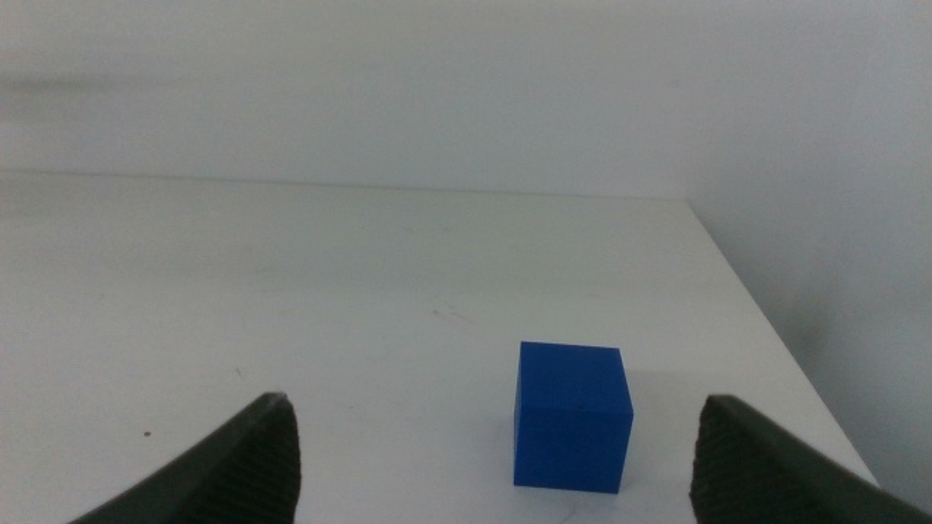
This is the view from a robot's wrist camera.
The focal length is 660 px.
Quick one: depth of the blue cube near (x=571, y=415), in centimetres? 28.6
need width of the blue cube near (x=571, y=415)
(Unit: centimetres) 5.1
